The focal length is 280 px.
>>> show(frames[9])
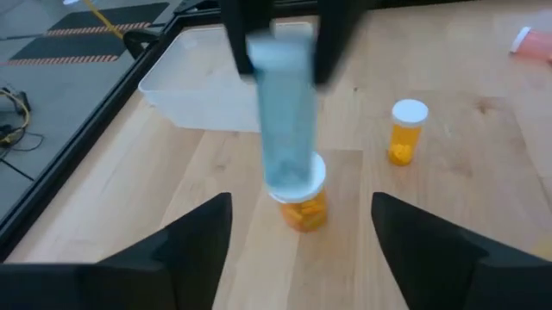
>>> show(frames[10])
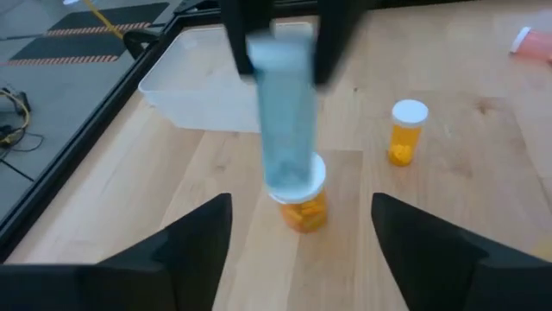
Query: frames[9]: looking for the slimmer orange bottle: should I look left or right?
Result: right
